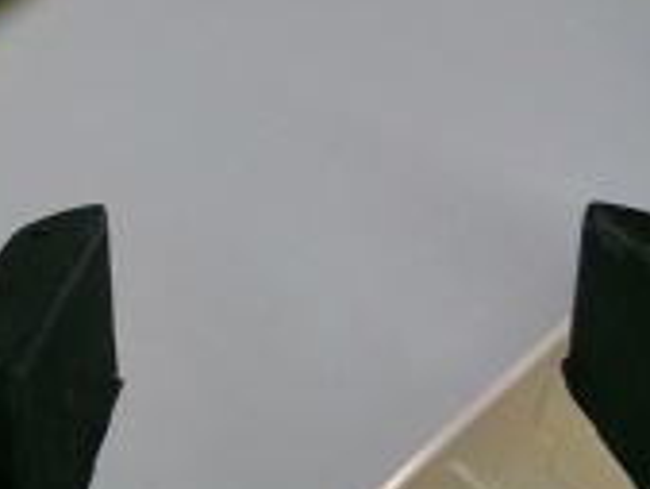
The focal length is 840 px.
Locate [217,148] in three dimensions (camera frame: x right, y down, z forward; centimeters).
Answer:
(-4.4, -3.9, 33.9)

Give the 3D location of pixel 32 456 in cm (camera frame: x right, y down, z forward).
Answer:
(-2.5, 1.8, 7.1)

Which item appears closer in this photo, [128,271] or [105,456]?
[105,456]

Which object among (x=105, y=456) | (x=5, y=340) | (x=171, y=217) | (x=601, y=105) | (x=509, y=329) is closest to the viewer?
(x=5, y=340)

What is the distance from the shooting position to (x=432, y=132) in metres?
0.348

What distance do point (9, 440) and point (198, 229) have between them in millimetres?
242

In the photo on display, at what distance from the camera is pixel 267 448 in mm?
251

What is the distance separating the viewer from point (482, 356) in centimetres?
27.6

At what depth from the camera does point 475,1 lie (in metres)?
0.414

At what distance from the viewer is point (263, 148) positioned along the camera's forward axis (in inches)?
13.37

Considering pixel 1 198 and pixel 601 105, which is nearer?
pixel 1 198

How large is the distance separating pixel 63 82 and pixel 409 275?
7.11 inches

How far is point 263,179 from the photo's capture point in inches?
12.88

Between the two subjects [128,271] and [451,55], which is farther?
[451,55]

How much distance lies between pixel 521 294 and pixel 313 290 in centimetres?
7.1

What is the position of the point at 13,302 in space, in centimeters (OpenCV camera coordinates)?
(-2.9, 0.5, 7.7)

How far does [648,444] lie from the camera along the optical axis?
0.087 m

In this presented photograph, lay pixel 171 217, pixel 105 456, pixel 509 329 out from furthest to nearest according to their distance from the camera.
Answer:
pixel 171 217 > pixel 509 329 > pixel 105 456

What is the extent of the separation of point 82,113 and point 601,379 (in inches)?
11.65

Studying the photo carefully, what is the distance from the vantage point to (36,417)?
71 millimetres

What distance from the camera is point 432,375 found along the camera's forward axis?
0.887 feet

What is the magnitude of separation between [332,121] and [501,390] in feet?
0.575
